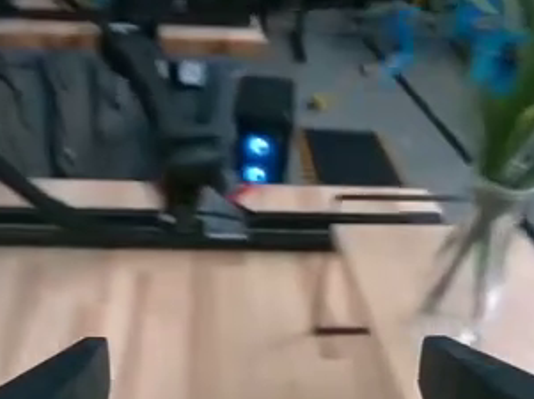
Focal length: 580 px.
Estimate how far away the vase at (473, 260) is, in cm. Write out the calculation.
Physical size ≈ 4.8 cm
Endpoints: (439, 249), (504, 271)
Size in pixels = √((504 - 439)² + (271 - 249)²) = 69 px
Depth = focal length × physical size / size in pixels = 580 × 4.8 / 69 = 40.3 cm
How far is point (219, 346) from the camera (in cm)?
63.8
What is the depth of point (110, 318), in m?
0.666
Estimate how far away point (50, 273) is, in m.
0.726
